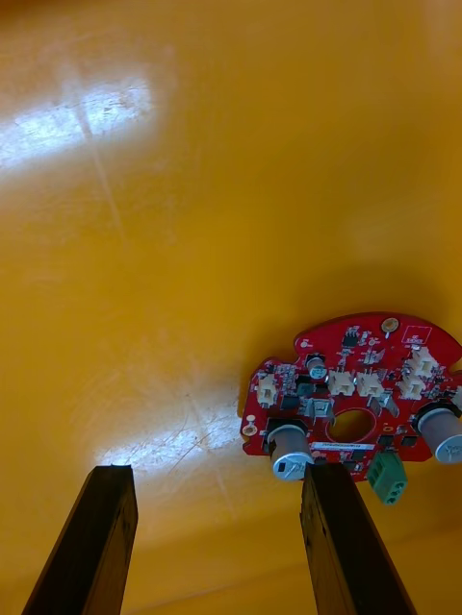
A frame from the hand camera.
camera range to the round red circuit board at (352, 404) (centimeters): 14.9
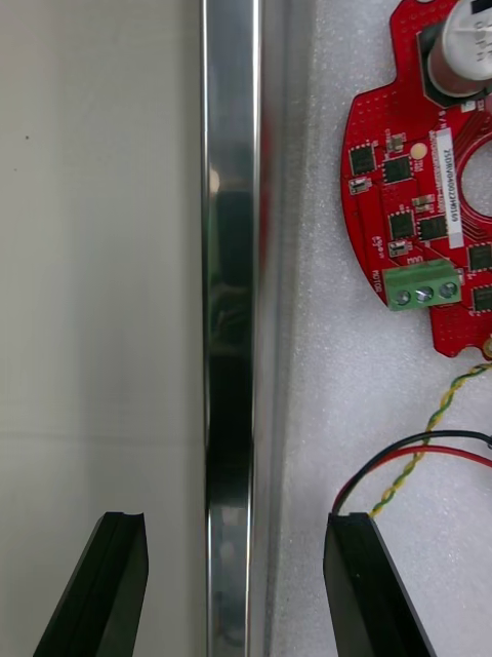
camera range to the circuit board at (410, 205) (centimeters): 10.0
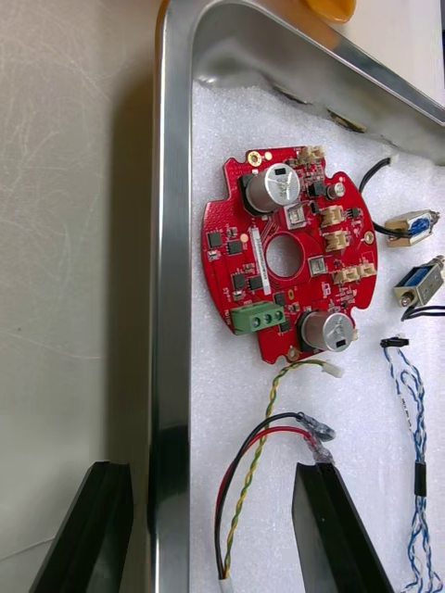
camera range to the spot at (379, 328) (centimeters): 22.1
